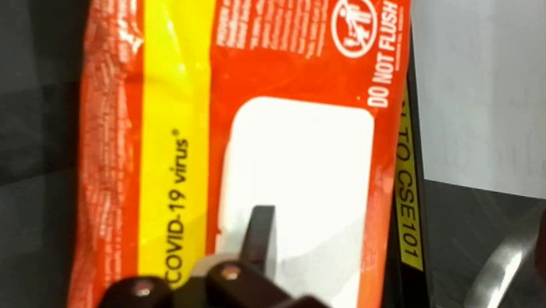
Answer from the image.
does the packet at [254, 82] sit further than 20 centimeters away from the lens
no

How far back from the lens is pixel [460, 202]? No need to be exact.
The photo places pixel [460, 202] at a depth of 41 centimeters.

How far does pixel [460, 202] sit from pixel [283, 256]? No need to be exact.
The vector from pixel [283, 256] to pixel [460, 202] has a length of 29 centimeters.

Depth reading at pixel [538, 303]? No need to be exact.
Looking through the camera, pixel [538, 303] is about 42 centimeters away.

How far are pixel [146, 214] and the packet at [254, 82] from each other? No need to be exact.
distance from pixel [146, 214] to the packet at [254, 82] is roughly 6 centimeters

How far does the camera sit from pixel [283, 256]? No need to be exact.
Pixel [283, 256] has a depth from the camera of 17 centimeters.

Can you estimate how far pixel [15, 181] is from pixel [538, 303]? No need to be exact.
Taking depth into account, pixel [538, 303] and pixel [15, 181] are 43 centimeters apart.

